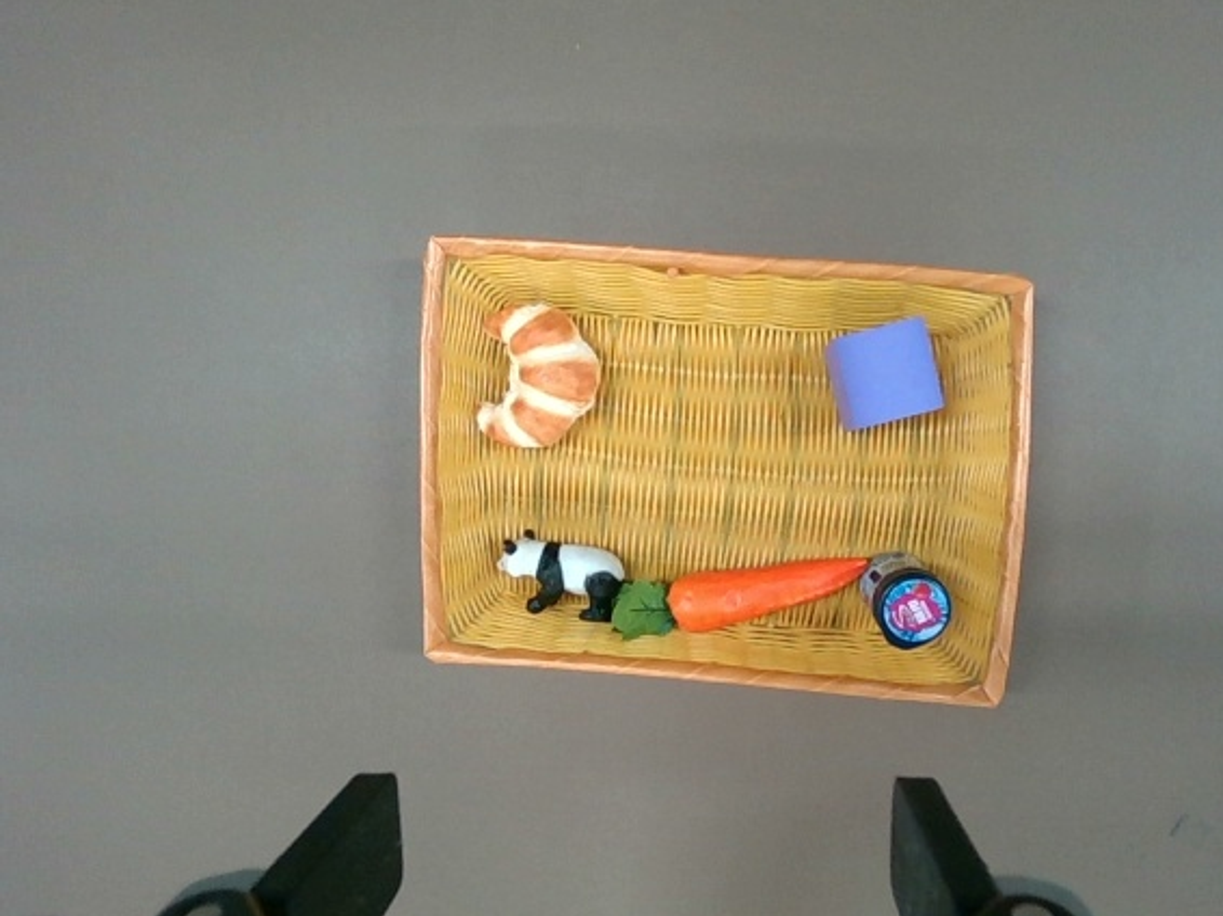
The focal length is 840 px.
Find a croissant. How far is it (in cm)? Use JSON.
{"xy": [554, 372], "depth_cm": 55.7}
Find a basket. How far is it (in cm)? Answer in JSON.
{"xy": [714, 459], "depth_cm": 60.7}
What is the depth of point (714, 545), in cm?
61.2
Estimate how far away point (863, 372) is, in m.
0.53
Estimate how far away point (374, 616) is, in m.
0.63
